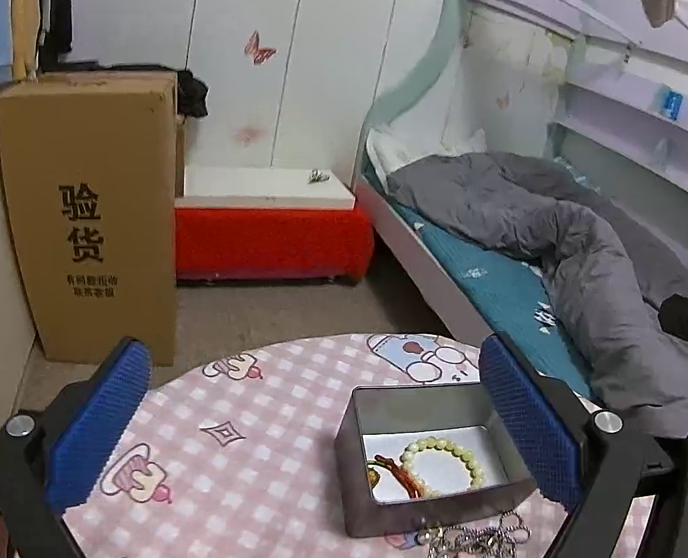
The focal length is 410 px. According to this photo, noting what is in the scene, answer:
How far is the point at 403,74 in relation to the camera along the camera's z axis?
1613mm

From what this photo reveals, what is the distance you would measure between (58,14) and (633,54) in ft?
8.126

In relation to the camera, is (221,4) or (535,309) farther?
(221,4)

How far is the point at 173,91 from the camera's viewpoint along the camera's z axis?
888 mm

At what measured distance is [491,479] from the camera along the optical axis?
0.986 feet

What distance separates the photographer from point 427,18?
1485mm

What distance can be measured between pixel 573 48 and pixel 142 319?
239.5cm

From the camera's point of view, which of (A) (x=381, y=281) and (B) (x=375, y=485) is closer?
(B) (x=375, y=485)

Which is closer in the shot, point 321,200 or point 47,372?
point 47,372

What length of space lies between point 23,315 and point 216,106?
1051 millimetres

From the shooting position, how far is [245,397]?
1.106 ft

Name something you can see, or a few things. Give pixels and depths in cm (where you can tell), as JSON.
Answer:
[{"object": "red bench", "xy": [272, 231], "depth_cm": 144.4}, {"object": "grey metal tin", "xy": [379, 517], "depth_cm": 22.9}, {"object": "tall cardboard box", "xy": [92, 224], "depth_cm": 87.0}, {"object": "grey quilt", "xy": [545, 224], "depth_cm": 117.3}, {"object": "silver chain necklace", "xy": [479, 537]}, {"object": "pink checked cloth", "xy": [245, 477], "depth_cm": 27.6}]

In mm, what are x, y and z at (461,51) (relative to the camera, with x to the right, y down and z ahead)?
(556, -1011, 1614)

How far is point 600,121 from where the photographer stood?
1.727 m

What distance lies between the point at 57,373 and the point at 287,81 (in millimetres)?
1359

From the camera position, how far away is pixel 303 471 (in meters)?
0.292

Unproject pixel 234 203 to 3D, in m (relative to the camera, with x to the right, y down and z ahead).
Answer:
(-0.384, -0.262, 1.394)

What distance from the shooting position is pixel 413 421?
1.067 ft
